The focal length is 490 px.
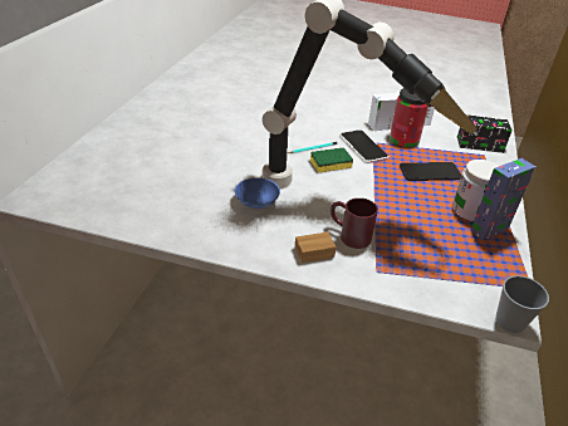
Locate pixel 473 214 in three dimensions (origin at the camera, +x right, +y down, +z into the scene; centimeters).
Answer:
(42.4, 0.2, 107.2)

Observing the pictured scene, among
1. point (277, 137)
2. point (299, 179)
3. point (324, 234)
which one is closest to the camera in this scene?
point (324, 234)

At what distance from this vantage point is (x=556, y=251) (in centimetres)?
168.1

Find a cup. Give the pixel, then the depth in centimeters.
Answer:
(523, 294), 86.1 centimeters

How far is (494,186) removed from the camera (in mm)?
970

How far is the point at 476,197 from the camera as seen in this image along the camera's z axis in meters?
1.045

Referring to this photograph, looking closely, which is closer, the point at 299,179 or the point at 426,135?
the point at 299,179

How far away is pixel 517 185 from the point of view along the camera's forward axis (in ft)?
3.191

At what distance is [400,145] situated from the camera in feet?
4.346

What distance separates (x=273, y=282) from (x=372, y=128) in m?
0.651

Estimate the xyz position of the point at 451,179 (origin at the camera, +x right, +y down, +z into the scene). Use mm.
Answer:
(424, -86, 1214)

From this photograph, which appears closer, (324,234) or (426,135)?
(324,234)

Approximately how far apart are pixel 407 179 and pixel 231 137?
47.8 centimetres

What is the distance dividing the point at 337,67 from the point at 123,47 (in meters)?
0.722

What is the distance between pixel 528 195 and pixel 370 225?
156.1 centimetres

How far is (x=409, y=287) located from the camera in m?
0.927

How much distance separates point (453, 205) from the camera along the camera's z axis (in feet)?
3.662

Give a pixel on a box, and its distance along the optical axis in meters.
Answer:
(502,197), 0.969 meters

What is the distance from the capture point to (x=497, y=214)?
3.281ft

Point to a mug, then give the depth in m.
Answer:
[353,225], 0.972 m
